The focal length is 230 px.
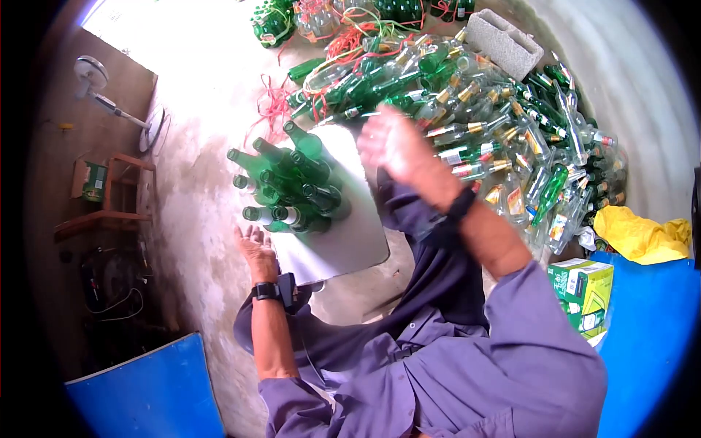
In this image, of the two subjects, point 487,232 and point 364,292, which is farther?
point 364,292

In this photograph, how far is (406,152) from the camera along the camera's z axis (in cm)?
29.4

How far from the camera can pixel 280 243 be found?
0.63 m

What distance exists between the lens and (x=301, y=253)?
0.62m

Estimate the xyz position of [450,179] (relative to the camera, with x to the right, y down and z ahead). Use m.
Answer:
(0.113, -0.053, 0.281)

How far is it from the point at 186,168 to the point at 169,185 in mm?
192

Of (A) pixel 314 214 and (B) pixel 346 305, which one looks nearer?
(A) pixel 314 214

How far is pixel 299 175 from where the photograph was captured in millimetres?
488

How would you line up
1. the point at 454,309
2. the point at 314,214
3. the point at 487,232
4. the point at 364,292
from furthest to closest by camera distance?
the point at 364,292 → the point at 314,214 → the point at 454,309 → the point at 487,232

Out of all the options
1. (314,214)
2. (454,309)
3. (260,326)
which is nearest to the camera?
(260,326)

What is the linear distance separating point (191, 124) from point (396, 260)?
1.42 metres

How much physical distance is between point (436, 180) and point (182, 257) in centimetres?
131.3

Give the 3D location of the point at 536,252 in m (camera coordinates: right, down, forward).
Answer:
(0.663, 0.130, 0.682)

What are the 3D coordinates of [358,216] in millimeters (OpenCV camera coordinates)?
(-18, -7, 609)

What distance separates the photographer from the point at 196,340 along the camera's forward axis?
2.720 feet

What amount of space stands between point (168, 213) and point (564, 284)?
2.03 m

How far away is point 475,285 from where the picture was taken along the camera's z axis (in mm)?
372

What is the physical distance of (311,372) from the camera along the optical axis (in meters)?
0.40

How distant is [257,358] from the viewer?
1.026 feet

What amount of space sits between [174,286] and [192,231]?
0.36m

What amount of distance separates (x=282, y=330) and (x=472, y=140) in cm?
85.5

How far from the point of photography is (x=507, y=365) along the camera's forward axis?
17.7 cm
